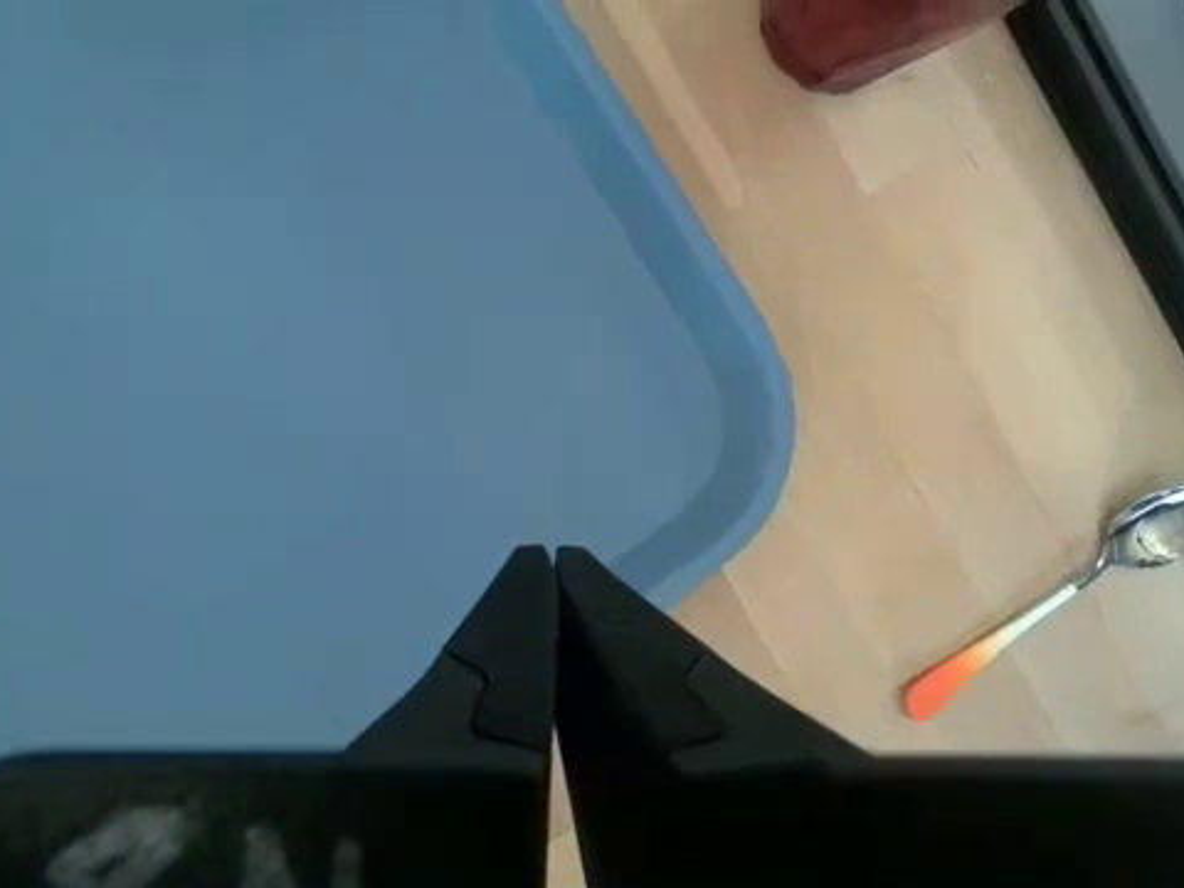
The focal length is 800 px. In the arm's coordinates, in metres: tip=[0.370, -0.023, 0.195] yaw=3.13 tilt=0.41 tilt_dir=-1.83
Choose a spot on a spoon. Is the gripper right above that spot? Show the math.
Spoon: at (1172, 526)
Where the gripper would land: (450, 510)
Error right in the picture ~ 0.330 m
Error up in the picture ~ -0.006 m
Picture right, in the arm's axes = (cos(yaw), sin(yaw)) = (cos(3.13), sin(3.13)) = (-1.000, 0.012)
Picture up, in the arm's axes = (-sin(yaw), cos(yaw)) = (-0.012, -1.000)
Move = error right * picture right + error up * picture up = 0.330 * (-1.000, 0.012) + (-0.006) * (-0.012, -1.000) = (-0.330, 0.010) m
Goal = tip + move = (0.370, -0.023) + (-0.330, 0.010) = (0.040, -0.013) m
Distance to move = sqrt((-0.330)**2 + 0.010**2) = 0.330 m
Lined up (within 0.02 m)? 0.330 >= 0.02, so no
